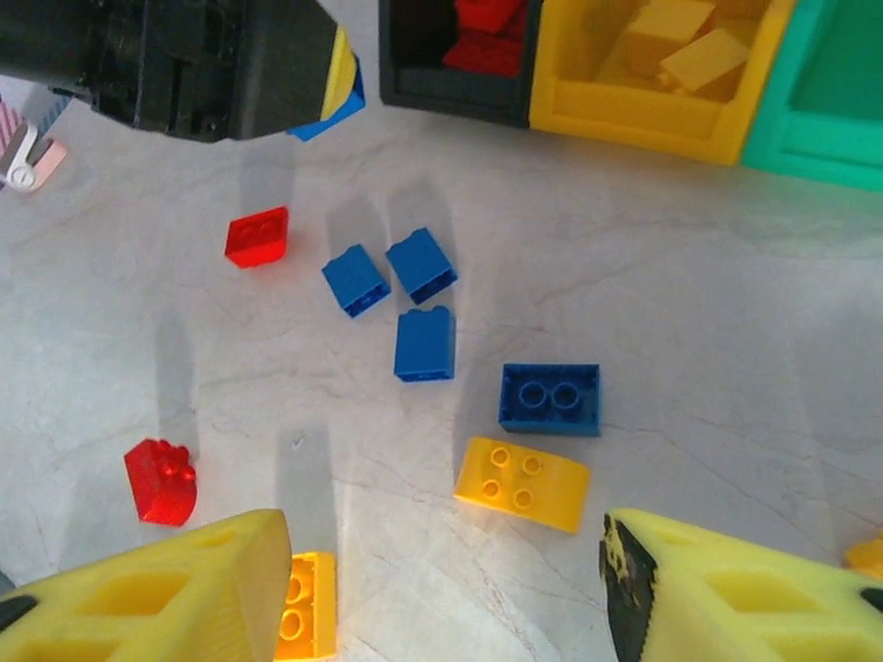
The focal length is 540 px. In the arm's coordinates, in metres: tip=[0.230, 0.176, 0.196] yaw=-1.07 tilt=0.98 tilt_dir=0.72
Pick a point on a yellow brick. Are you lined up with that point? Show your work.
Yellow brick: pixel (522, 483)
Going straight down, the gripper lands at: (565, 586)
Error right in the image ≈ -0.013 m
Error up in the image ≈ 0.043 m
Image right, in the arm's axes = (cos(yaw), sin(yaw)) = (cos(-1.07), sin(-1.07)) = (0.480, -0.877)
Image up, in the arm's axes = (-sin(yaw), cos(yaw)) = (0.877, 0.480)
Move = error right * image right + error up * image up = -0.013 * (0.480, -0.877) + 0.043 * (0.877, 0.480) = (0.031, 0.032) m
Target = tip + move = (0.230, 0.176) + (0.031, 0.032) = (0.261, 0.208) m
Distance to move = sqrt(0.031^2 + 0.032^2) = 0.045 m
Lined up (within 0.02 m)? 0.045 >= 0.02, so no
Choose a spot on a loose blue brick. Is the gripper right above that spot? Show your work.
Loose blue brick: pixel (551, 399)
Going straight down, the gripper lands at: (565, 586)
Error right in the image ≈ 0.004 m
Error up in the image ≈ 0.084 m
Image right, in the arm's axes = (cos(yaw), sin(yaw)) = (cos(-1.07), sin(-1.07)) = (0.480, -0.877)
Image up, in the arm's axes = (-sin(yaw), cos(yaw)) = (0.877, 0.480)
Move = error right * image right + error up * image up = 0.004 * (0.480, -0.877) + 0.084 * (0.877, 0.480) = (0.076, 0.037) m
Target = tip + move = (0.230, 0.176) + (0.076, 0.037) = (0.306, 0.213) m
Distance to move = sqrt(0.076^2 + 0.037^2) = 0.085 m
Lined up (within 0.02 m)? 0.085 >= 0.02, so no
